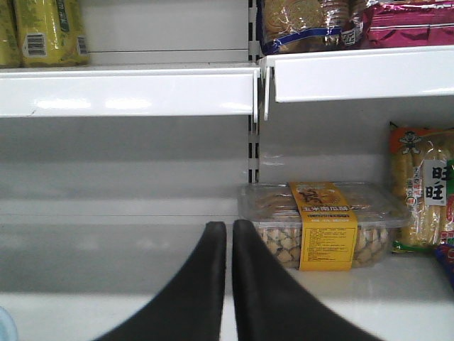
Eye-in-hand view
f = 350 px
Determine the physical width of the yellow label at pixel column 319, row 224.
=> 2.8 in
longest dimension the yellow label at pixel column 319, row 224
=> 5.8 in
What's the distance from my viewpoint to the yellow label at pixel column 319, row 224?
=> 18.4 in
